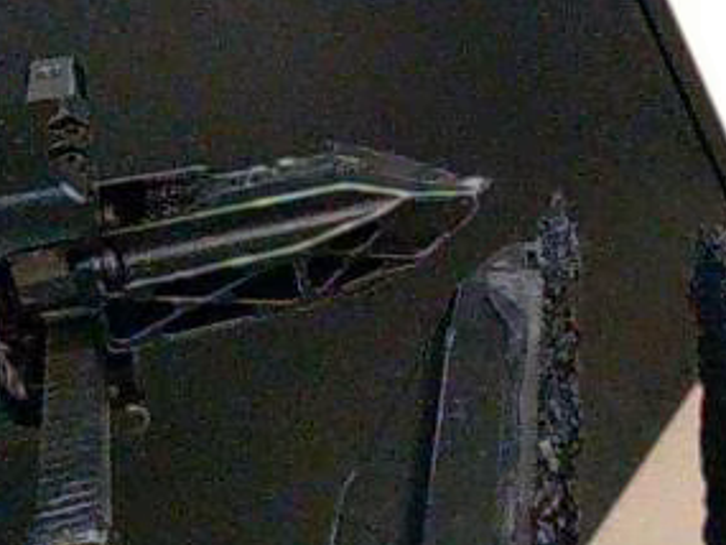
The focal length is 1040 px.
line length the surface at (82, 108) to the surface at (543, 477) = 163 millimeters
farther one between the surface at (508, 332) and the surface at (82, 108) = The surface at (82, 108)
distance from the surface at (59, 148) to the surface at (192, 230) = 32 millimeters
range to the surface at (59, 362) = 189 millimeters
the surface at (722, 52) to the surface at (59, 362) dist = 961 millimeters
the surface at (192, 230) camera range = 182 millimeters
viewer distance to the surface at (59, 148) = 194 millimeters
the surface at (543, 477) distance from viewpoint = 78 millimeters
